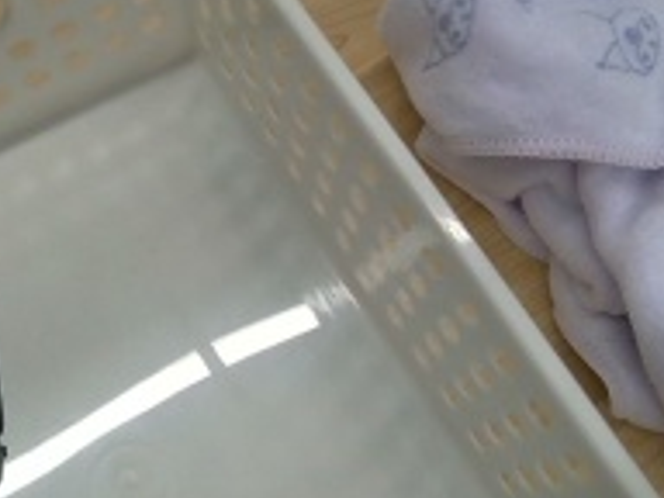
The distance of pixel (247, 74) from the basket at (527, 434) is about 0.143 m.
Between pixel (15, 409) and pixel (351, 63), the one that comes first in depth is pixel (15, 409).
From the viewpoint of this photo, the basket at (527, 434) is 0.196 m away.
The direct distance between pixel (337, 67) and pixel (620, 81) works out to 0.085 m.
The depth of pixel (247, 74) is 0.251 m.
